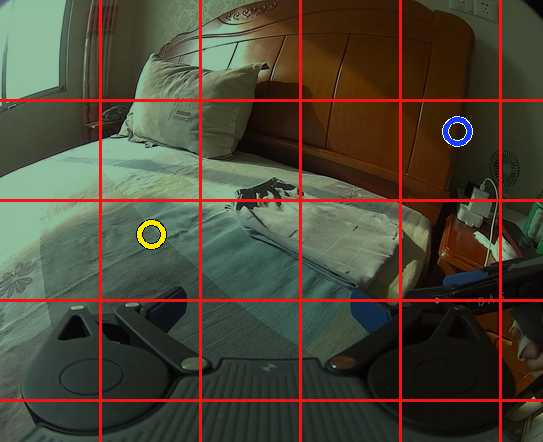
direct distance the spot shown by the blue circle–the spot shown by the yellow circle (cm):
71
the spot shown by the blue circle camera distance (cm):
44
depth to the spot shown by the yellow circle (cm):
43
